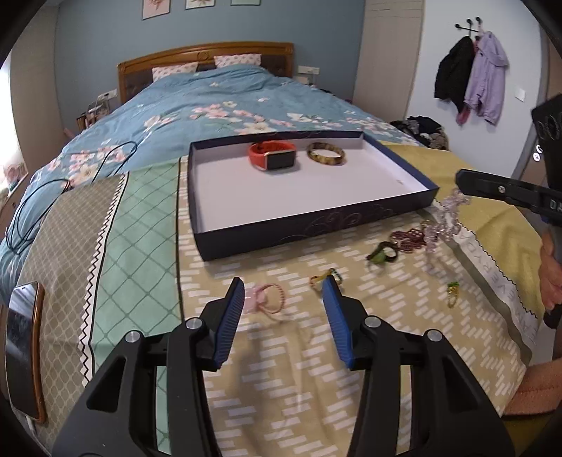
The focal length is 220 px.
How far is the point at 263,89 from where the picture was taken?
133.7 cm

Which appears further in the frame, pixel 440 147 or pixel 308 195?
pixel 440 147

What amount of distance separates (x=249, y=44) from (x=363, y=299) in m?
2.339

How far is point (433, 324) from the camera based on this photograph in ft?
0.437

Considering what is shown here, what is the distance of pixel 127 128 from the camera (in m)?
0.694

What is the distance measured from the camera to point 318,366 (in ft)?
0.376

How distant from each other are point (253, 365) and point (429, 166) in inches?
17.60

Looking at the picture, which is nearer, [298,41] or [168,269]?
[168,269]

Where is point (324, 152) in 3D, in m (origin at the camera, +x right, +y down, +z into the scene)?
(0.066, -0.120, 0.333)

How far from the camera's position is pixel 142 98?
1.093m

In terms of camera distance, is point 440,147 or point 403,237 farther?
point 440,147

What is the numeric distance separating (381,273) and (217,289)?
0.446 feet

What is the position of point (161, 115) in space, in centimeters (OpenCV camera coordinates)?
(-47.7, -43.5, 66.5)

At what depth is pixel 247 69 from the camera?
4.919ft

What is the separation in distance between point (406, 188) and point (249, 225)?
248mm

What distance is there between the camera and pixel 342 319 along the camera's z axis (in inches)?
3.17

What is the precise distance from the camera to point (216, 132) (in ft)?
1.613
